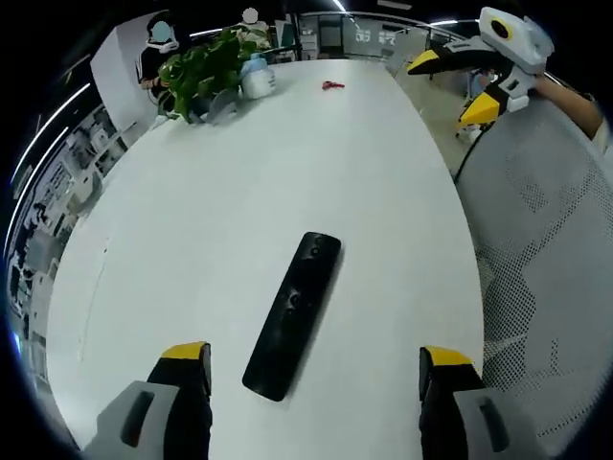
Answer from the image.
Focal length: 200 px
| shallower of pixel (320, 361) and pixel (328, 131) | Pixel (320, 361) |
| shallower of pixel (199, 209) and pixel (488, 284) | Pixel (488, 284) |
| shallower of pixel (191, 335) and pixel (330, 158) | Pixel (191, 335) |
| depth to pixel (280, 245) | 7.9 in |
